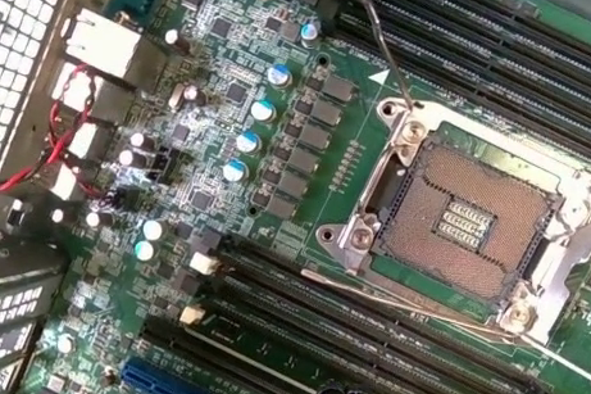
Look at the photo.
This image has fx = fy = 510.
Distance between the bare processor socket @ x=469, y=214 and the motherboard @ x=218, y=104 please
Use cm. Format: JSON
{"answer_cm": 11.1}
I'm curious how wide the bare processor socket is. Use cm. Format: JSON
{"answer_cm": 5.9}
